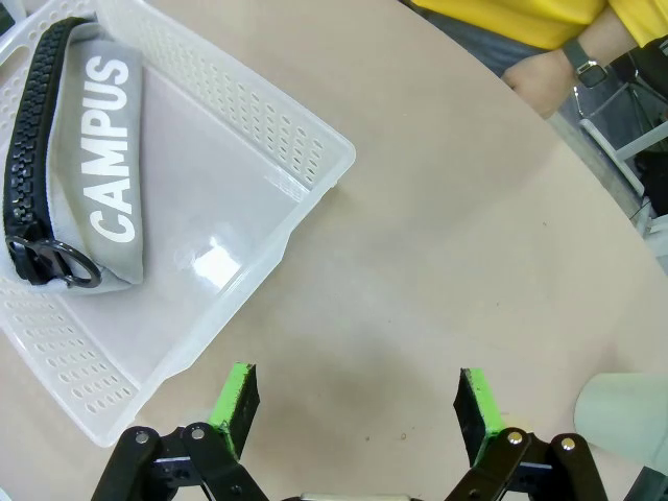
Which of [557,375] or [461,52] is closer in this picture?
[557,375]

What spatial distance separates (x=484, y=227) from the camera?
10.89 inches

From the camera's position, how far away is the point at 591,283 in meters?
0.28

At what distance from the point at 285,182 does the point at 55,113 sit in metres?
0.18

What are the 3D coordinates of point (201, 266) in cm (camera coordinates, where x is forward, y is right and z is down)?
(24.6, -9.1, 0.5)

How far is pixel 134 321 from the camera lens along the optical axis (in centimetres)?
23.4

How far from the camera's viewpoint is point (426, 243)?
0.27m

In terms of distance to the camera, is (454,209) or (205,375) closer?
(205,375)

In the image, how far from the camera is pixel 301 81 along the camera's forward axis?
27.9 centimetres

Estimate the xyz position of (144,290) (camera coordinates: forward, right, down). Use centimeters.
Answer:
(23.9, -13.3, 2.2)

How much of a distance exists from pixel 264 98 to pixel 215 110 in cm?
7.5

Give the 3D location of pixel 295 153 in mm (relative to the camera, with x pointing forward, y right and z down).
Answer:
(230, -24, -66)

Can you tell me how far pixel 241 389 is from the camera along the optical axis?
0.12 m

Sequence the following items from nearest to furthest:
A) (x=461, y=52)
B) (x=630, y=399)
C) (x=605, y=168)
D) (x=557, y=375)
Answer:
1. (x=630, y=399)
2. (x=557, y=375)
3. (x=461, y=52)
4. (x=605, y=168)

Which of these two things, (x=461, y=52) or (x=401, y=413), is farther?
(x=461, y=52)

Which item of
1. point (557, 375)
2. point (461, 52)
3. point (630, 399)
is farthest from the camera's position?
point (461, 52)

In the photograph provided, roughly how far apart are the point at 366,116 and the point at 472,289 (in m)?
0.16

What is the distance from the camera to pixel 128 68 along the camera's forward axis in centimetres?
24.9

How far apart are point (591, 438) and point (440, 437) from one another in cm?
14.8

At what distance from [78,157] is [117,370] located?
157mm

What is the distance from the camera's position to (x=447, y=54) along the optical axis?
0.30m

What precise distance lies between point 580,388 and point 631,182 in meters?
1.61

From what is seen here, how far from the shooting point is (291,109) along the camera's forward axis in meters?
0.19
